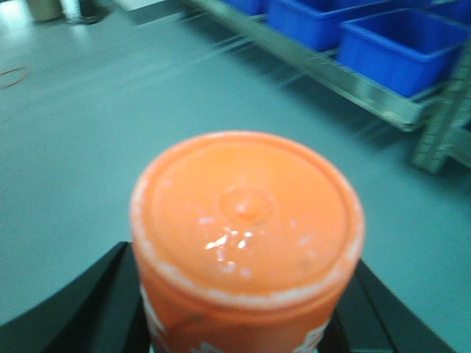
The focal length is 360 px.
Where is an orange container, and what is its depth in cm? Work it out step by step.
Position in the image: (246, 220)
Edge pixels: (132, 241), (363, 241)
Span in pixels = 363 - 132 = 231 px
Physical span: about 5.2 cm
Distance from the camera = focal length * physical span / span in pixels = 360 * 5.2 / 231 = 8.1 cm
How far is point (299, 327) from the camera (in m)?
0.075
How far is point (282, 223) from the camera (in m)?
0.083
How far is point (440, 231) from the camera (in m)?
1.299
